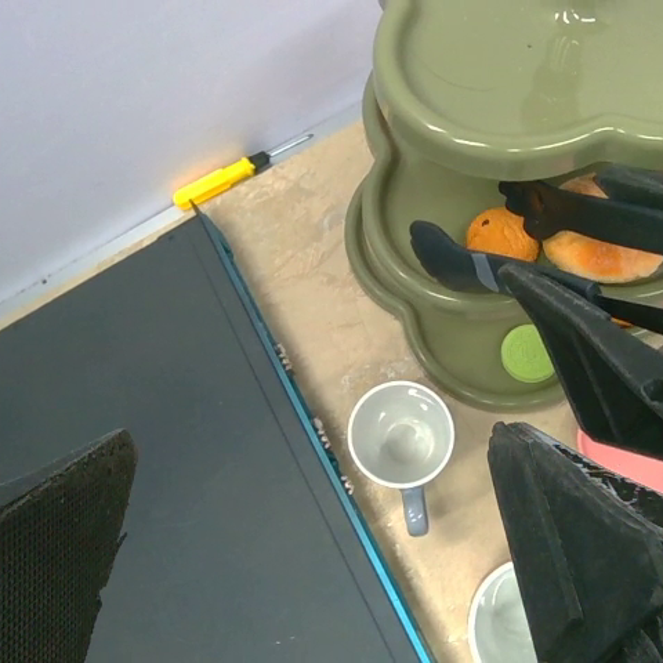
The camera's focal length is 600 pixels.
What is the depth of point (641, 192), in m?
0.215
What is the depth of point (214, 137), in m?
0.539
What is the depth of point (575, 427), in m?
0.445
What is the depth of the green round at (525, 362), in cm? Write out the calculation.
True size ≈ 4.4 cm
Edges: (512, 330), (535, 383)
Apparent size = √((535 − 512)² + (383 − 330)²) = 58 px
Distance = focal length × true size ÷ apparent size = 600 × 4.4 ÷ 58 = 45.5 cm
